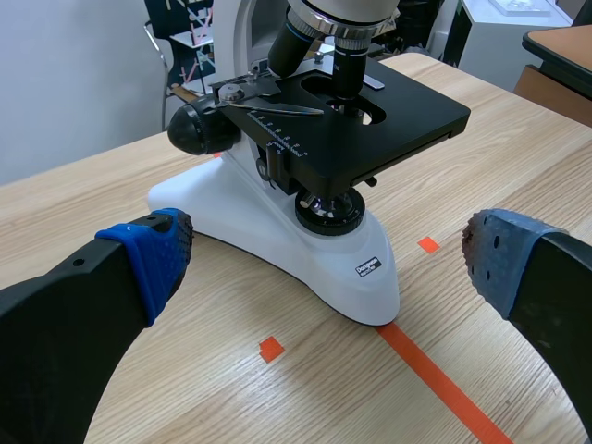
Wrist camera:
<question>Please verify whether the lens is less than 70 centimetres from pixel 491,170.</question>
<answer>Yes.</answer>
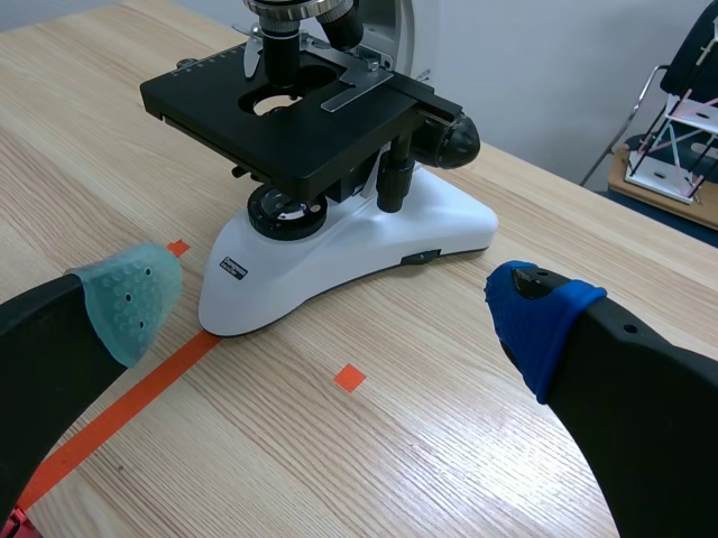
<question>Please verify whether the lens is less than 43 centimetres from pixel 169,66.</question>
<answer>No.</answer>
